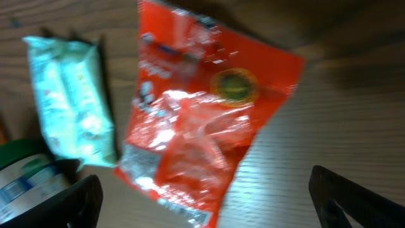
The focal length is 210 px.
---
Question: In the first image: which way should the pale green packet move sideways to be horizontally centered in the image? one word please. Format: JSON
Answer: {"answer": "right"}

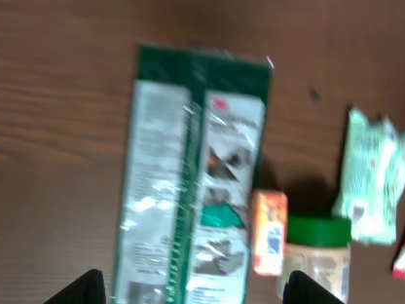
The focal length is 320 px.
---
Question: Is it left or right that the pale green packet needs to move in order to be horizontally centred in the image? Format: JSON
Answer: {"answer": "left"}

